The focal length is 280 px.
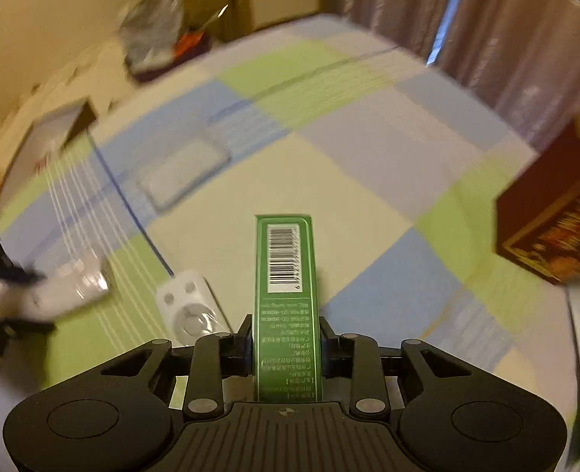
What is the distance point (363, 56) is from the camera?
41.6 cm

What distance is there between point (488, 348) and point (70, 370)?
354 millimetres

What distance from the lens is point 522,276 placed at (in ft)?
0.676

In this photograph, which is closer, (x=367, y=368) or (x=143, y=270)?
(x=367, y=368)

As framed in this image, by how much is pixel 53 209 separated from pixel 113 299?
0.603ft

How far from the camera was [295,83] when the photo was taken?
0.362 meters

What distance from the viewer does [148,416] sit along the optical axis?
1.83 inches

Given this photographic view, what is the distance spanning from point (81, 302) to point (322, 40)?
22.14 inches

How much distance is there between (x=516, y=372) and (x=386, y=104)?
0.336 meters

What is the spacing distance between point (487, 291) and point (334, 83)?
0.325 meters

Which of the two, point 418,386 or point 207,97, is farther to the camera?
point 207,97

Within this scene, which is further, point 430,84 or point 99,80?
point 99,80

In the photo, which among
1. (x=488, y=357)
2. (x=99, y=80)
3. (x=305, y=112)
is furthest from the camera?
(x=99, y=80)

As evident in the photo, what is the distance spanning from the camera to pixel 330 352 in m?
0.094

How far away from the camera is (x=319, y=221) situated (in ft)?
0.798

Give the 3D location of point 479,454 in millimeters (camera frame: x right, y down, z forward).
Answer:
(36, 40, 33)

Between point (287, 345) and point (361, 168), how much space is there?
8.64 inches

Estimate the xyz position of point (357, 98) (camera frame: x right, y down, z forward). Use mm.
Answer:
(89, -182, 341)

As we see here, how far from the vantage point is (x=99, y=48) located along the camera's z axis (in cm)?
101.1

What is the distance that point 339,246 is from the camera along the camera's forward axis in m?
0.230

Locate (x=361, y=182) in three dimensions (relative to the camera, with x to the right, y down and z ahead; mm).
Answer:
(68, -51, 264)

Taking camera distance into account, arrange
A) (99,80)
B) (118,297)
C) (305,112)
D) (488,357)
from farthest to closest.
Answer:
(99,80) > (305,112) > (118,297) > (488,357)

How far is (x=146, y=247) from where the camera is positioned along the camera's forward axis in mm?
237
